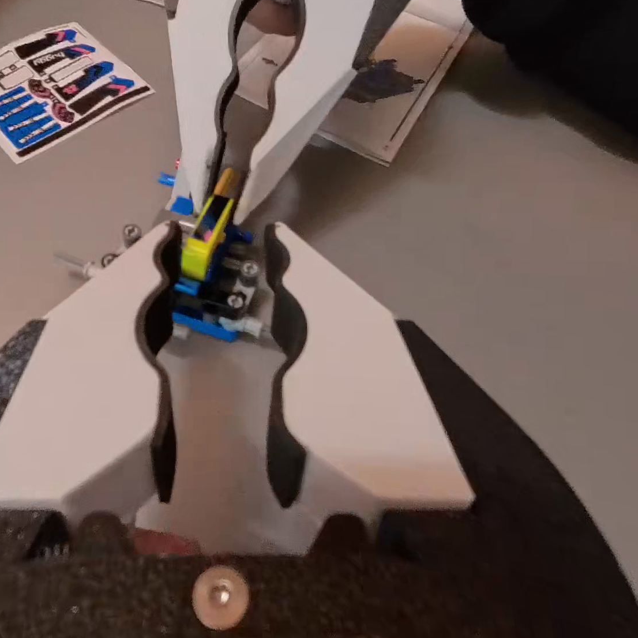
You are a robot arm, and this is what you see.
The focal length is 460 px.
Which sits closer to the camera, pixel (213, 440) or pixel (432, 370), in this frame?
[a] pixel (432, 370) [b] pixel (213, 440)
a
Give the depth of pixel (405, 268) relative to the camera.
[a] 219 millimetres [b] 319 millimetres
a
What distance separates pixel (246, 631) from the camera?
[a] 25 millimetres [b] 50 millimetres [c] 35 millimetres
b
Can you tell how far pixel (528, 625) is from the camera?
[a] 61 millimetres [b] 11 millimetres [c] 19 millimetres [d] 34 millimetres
a
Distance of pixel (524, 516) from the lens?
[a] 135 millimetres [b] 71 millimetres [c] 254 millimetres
b
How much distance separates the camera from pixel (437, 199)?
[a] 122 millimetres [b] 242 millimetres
b
